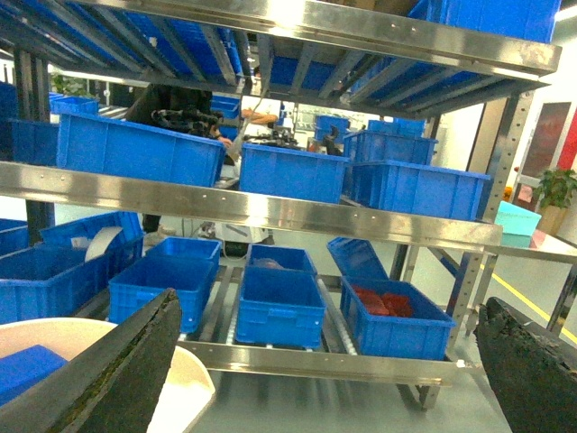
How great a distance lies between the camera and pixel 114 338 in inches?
3.07

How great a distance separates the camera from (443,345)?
134.5cm

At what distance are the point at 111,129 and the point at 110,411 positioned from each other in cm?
127.4

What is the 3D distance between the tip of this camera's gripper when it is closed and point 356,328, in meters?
1.370

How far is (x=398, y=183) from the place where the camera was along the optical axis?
1.125 m

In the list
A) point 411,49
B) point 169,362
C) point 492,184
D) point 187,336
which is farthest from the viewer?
point 187,336

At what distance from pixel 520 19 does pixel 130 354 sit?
147.4 centimetres

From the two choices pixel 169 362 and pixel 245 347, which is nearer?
pixel 169 362

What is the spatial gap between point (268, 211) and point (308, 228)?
0.172 meters

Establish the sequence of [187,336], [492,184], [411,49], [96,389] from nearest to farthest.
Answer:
1. [96,389]
2. [411,49]
3. [492,184]
4. [187,336]

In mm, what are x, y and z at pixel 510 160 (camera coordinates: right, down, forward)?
(755, -223, 1261)

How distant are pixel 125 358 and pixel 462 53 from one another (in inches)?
42.65

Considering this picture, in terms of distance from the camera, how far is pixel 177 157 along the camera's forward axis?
1.206m

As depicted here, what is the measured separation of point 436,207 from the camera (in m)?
1.206

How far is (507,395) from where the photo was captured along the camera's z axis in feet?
0.283

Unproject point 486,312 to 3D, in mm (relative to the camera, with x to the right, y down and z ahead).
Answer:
(51, 24, 96)

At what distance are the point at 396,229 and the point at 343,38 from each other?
541 millimetres

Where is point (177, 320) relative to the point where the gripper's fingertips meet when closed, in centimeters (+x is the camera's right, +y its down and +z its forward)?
(-4.1, 0.3, -0.5)

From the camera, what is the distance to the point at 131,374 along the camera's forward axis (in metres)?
0.075

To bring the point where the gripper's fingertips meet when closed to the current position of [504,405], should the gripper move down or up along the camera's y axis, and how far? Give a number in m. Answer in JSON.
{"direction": "down", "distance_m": 0.022}

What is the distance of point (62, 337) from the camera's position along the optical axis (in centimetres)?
31.1

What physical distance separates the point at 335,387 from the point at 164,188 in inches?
51.75

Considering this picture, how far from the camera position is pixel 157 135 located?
114.2cm

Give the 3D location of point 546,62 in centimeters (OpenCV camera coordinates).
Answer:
(66.5, -42.7, 95.2)

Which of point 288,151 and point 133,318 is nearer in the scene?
point 133,318

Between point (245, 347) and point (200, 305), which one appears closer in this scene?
point (245, 347)

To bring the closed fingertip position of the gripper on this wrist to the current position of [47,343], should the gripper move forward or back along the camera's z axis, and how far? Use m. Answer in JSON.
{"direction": "forward", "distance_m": 0.204}
